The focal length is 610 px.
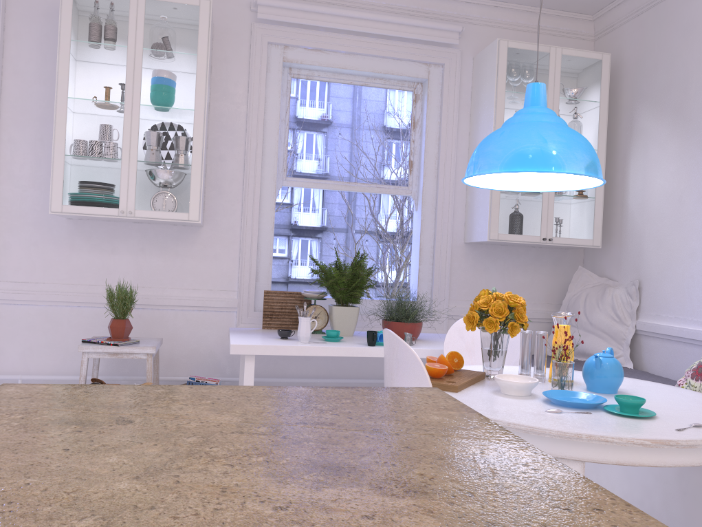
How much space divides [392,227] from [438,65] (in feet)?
11.5

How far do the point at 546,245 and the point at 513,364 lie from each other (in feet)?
4.73

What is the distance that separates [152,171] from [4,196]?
0.99 metres

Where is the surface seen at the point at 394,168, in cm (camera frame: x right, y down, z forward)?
(31, -67, 435)

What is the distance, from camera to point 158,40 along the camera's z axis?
349cm

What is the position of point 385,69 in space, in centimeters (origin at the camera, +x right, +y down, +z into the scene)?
(24, -134, 422)

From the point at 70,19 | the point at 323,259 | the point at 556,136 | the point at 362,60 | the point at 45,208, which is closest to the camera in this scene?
the point at 556,136

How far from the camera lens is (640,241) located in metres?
3.90

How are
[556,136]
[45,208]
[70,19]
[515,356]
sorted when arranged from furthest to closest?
1. [45,208]
2. [70,19]
3. [515,356]
4. [556,136]

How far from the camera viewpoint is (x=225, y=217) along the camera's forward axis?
3.97 metres

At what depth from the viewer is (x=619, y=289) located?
13.2 ft

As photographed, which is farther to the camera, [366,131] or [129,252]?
[366,131]

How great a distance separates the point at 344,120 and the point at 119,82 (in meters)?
1.51

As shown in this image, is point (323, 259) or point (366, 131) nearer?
point (366, 131)

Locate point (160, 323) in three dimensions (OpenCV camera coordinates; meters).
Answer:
(-1.22, 0.38, 3.89)

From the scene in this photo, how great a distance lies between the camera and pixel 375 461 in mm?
604

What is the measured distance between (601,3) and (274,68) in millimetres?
2297

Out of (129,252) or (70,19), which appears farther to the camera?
(129,252)

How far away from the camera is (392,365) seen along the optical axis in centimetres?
185

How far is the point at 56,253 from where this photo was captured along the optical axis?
3759 millimetres

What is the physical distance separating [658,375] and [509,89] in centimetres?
198

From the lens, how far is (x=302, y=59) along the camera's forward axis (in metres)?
4.10

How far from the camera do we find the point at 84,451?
591mm
